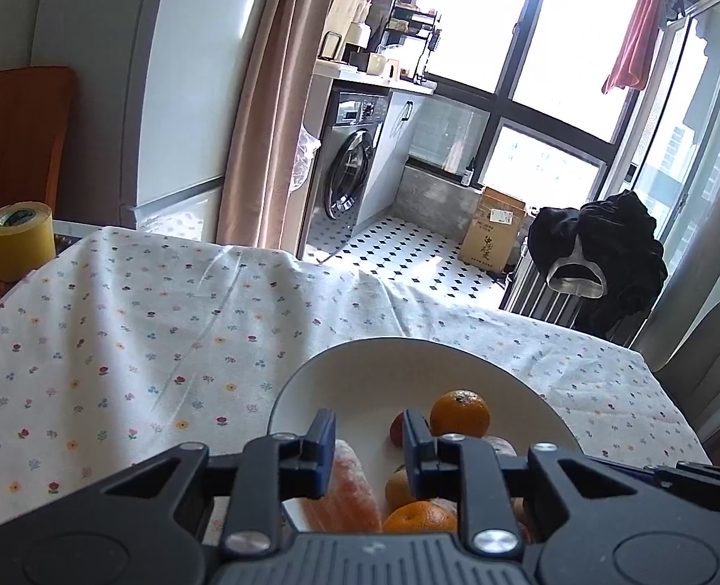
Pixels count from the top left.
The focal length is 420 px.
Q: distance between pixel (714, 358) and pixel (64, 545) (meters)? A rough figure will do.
1.35m.

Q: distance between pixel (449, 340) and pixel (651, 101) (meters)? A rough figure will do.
2.26m.

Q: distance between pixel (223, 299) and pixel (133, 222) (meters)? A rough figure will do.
0.61m.

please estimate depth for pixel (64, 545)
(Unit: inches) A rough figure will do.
2in.

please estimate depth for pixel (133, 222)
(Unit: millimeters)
821mm.

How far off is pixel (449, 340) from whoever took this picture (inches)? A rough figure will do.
16in.

